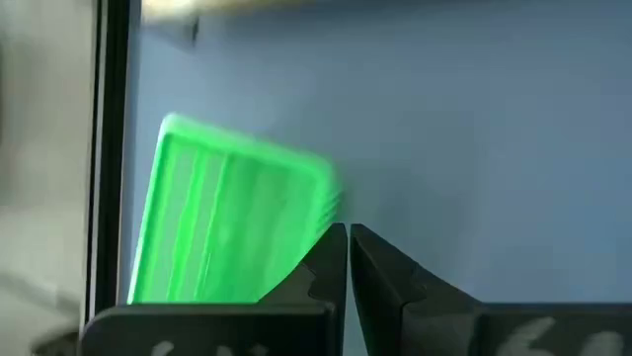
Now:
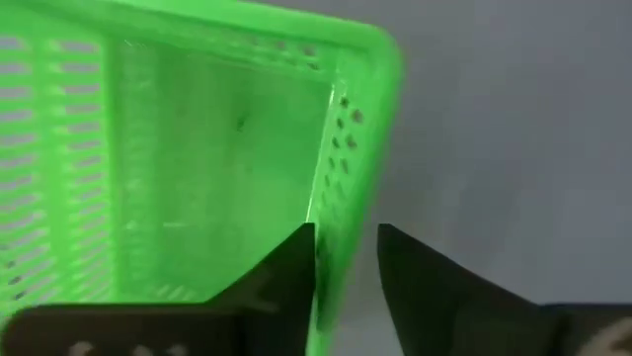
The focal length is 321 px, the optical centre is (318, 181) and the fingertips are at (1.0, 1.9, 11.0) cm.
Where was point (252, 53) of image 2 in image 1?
[284, 169]
